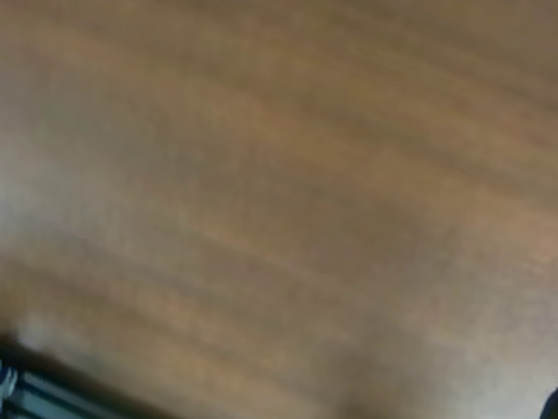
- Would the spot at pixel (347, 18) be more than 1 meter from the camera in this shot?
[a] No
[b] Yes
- a
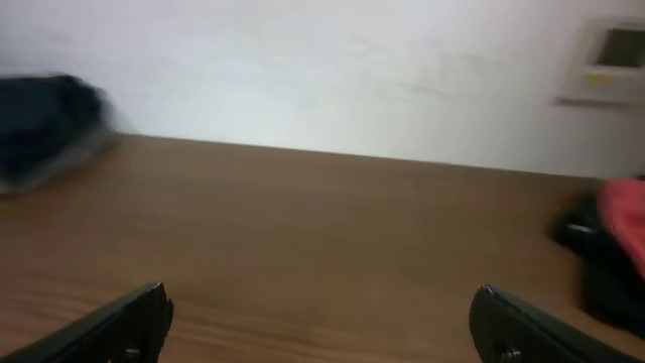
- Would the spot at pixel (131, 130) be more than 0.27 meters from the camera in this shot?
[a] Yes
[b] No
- a
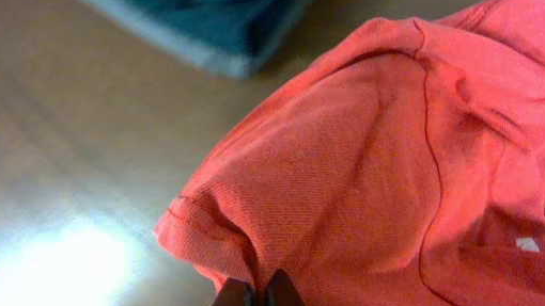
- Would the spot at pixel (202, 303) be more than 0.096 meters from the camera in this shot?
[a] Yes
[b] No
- a
